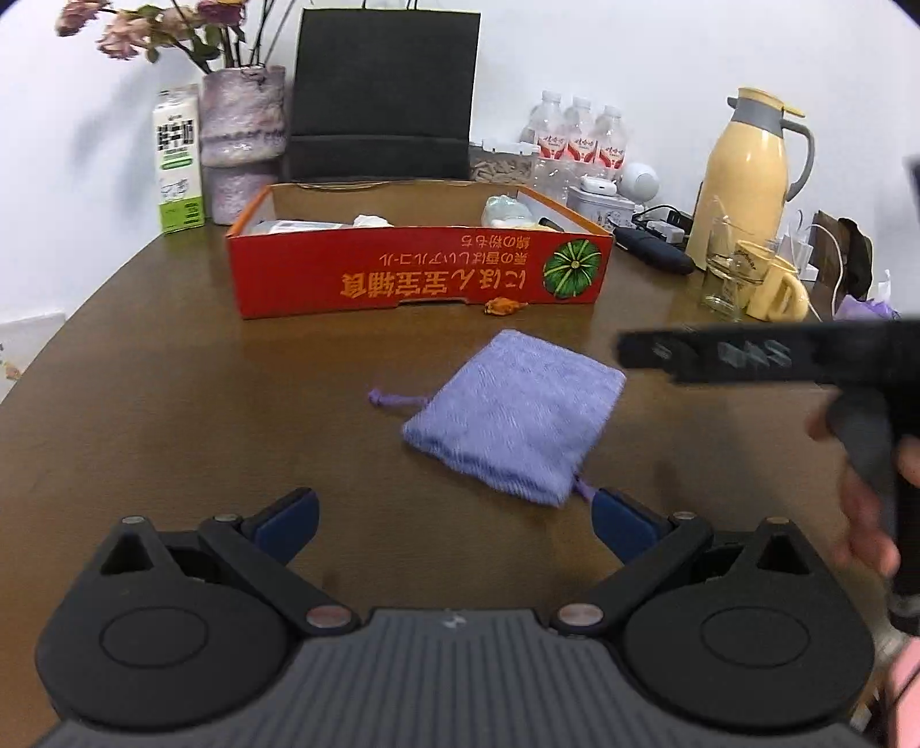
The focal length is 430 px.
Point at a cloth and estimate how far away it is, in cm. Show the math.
Pixel: (518, 419)
Endpoints: (451, 379), (591, 447)
Size in the image = √((591 - 451)² + (447 - 379)²) = 156 px
True size ≈ 9.2 cm
Distance = focal length × true size / size in the image = 430 × 9.2 / 156 = 25.4 cm
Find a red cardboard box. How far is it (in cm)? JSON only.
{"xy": [436, 253], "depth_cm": 32.1}
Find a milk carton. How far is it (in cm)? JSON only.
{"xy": [177, 107], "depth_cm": 42.5}
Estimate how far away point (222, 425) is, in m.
0.218
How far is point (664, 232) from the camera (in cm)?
67.3
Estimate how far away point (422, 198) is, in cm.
50.5
